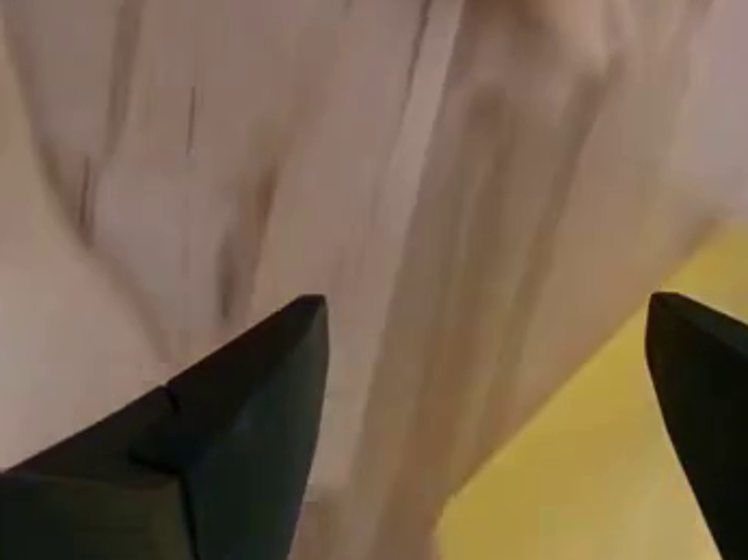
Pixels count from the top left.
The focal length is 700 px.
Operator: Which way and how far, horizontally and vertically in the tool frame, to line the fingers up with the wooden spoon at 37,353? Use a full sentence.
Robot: The in-plane displacement from the gripper axis to the wooden spoon at 37,353 amounts to 12.7 cm left and 5.9 cm down.
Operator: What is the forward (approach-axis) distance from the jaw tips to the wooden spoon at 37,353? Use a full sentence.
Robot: Depth-wise, along the approach, the wooden spoon at 37,353 lies in front of the fingers by 7.9 cm.
